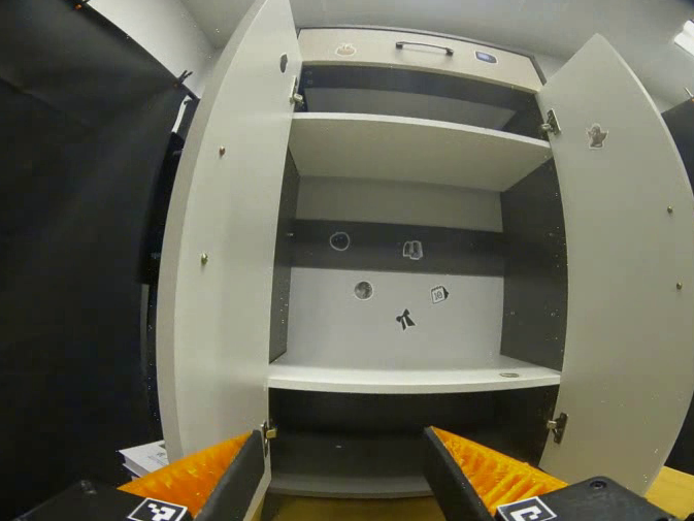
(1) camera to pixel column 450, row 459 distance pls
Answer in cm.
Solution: Roughly 10.5 cm from the viewpoint.
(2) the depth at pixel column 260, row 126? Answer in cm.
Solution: 34.2 cm.
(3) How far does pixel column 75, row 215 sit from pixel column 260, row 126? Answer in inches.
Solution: Best guess: 25.9 in.
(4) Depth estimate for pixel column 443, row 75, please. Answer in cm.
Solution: 55.4 cm, roughly.
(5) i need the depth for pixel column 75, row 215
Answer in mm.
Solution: Roughly 628 mm from the viewpoint.
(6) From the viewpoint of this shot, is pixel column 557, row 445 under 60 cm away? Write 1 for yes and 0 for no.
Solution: 1
